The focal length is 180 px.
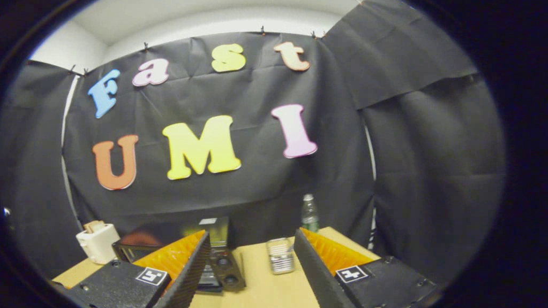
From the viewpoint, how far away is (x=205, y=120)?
2.542 ft

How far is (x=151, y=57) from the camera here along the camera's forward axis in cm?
69.7

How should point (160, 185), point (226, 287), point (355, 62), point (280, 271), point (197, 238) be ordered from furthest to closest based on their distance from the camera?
point (355, 62)
point (160, 185)
point (280, 271)
point (226, 287)
point (197, 238)

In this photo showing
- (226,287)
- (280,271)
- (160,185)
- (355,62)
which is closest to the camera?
(226,287)

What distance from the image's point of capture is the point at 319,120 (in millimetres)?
903

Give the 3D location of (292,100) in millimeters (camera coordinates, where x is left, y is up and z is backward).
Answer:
(-108, 326, -883)

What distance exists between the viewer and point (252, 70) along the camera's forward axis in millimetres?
872

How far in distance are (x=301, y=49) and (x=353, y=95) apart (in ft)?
1.60

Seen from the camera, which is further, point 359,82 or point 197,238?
point 359,82

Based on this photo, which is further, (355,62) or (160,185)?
(355,62)

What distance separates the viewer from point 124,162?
60.0 cm

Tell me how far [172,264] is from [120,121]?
948mm

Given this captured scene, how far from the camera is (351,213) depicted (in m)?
0.86

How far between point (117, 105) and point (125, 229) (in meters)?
0.77

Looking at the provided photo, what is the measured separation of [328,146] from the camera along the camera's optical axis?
2.896 feet

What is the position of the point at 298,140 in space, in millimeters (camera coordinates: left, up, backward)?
(-123, 77, -843)

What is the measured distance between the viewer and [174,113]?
737 mm

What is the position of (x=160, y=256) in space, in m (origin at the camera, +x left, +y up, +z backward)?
(0.073, -0.078, -0.075)

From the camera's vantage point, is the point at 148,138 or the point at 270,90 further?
the point at 270,90

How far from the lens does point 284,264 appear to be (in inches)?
17.27

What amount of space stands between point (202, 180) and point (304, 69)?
3.062ft

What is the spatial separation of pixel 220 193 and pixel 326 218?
0.57m

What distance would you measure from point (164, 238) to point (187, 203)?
34.9cm
